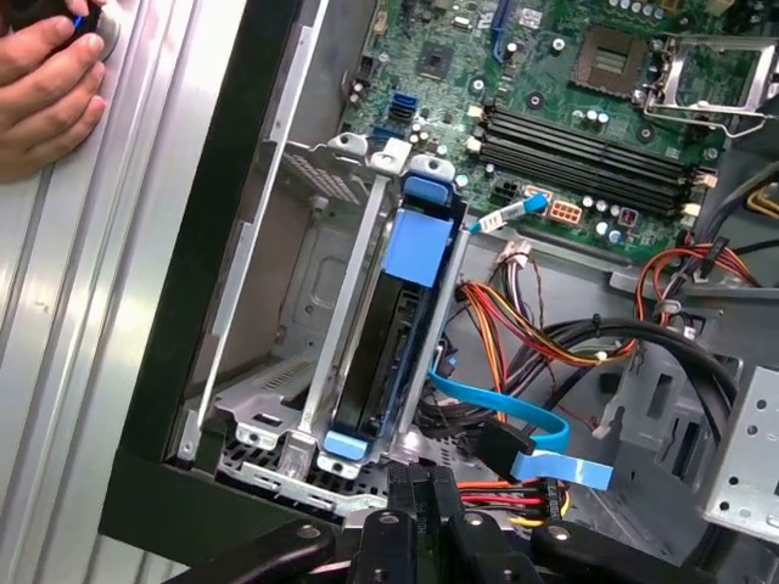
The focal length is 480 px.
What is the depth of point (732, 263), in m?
0.274
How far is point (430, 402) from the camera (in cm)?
29.0
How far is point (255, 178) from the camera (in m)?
0.179
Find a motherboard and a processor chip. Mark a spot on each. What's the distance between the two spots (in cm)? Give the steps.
Motherboard: at (523, 91), depth ≈ 31.8 cm
Processor chip: at (610, 61), depth ≈ 31.2 cm
Offset in the image plane ≈ 5.8 cm
Depth offset = 31.8 - 31.2 = 0.6 cm
Total distance = sqrt(offset in the image plane^2 + depth offset^2) = sqrt(5.8^2 + 0.6^2) = 5.8 cm
